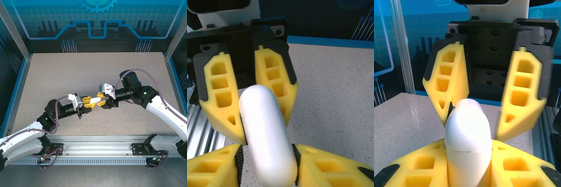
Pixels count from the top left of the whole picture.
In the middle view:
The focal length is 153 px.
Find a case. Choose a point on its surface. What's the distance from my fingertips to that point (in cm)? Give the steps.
Where the fingertips would meet: pixel (266, 151), depth ≈ 9.3 cm
Case: pixel (264, 124), depth ≈ 8.0 cm
Forward = object depth − fingertip depth = 8.0 − 9.3 = -1.3 cm
Right of the fingertips ≈ -0.2 cm
Down from the fingertips ≈ -1.9 cm
Distance = √(forward² + right² + down²) = √((-1.3)² + (-0.2)² + (-1.9)²) = 2.3 cm
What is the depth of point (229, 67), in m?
0.109
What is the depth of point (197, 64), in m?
0.108
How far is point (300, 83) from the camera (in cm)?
50.6
